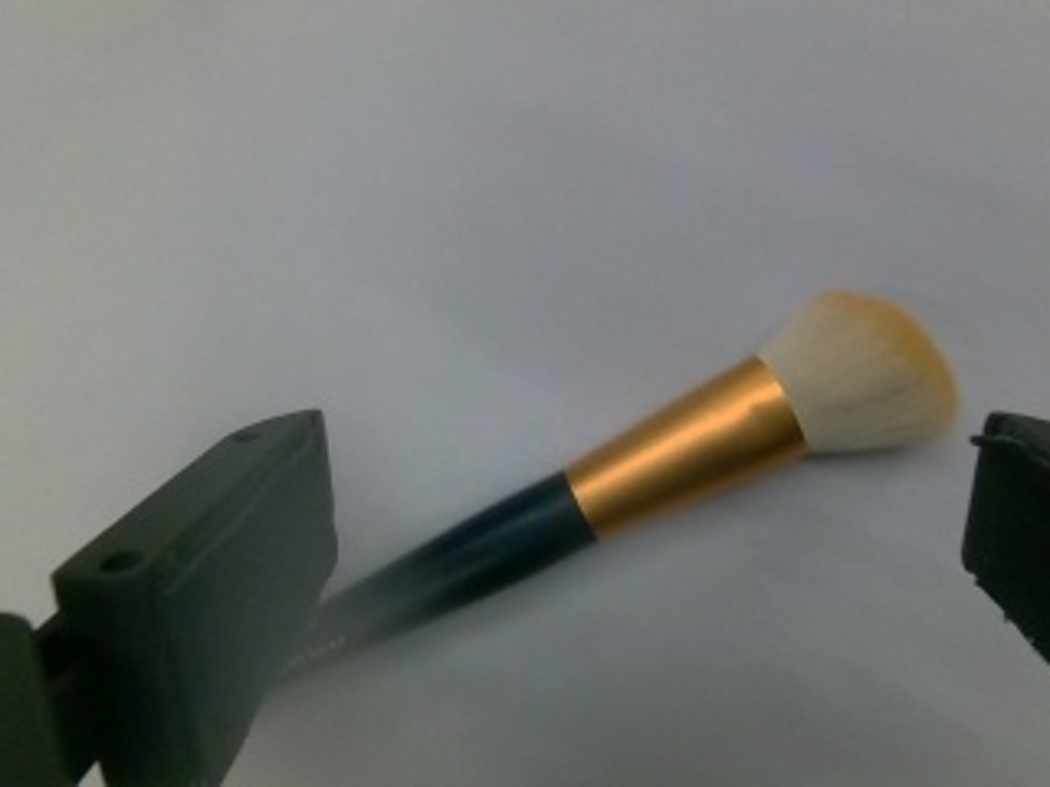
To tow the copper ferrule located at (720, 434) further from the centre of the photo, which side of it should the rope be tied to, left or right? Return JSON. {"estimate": "right"}
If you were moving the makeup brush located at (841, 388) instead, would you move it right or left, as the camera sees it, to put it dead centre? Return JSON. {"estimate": "left"}
